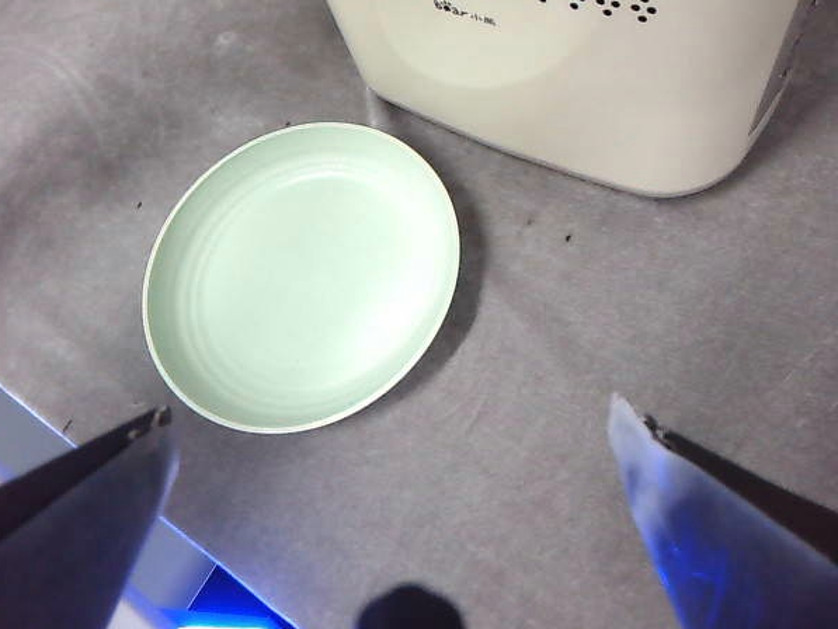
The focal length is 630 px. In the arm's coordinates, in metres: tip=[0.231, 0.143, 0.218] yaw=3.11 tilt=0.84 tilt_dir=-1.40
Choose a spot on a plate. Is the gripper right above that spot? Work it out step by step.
Plate: pixel (301, 275)
Spot straight below the gripper: (486, 531)
Gap right in the image: about -0.106 m
Gap up in the image: about 0.149 m
Image right, in the arm's axes = (cos(yaw), sin(yaw)) = (cos(3.11), sin(3.11)) = (-1.000, 0.032)
Image up, in the arm's axes = (-sin(yaw), cos(yaw)) = (-0.032, -1.000)
Move = gap right * image right + gap up * image up = -0.106 * (-1.000, 0.032) + 0.149 * (-0.032, -1.000) = (0.101, -0.152) m
New position = tip + move = (0.231, 0.143) + (0.101, -0.152) = (0.332, -0.009) m
Length of the move = sqrt(0.101^2 + (-0.152)^2) = 0.182 m
Lined up (within 0.02 m)? 0.182 >= 0.02, so no
